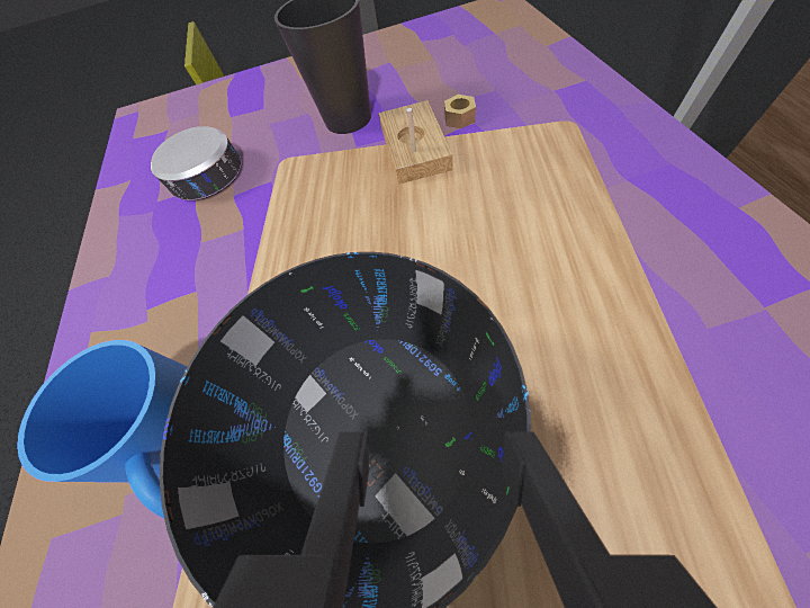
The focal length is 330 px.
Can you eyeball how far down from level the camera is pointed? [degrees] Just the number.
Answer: 60
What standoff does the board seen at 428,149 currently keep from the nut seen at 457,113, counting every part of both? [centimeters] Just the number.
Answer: 1.4
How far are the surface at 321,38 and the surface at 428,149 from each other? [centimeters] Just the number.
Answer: 13.3
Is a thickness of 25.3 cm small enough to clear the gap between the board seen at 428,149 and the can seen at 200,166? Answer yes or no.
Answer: No.
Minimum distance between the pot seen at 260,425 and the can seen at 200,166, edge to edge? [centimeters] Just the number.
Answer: 22.8
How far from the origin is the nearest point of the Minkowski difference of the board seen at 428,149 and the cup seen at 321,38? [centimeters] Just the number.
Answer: 1.9
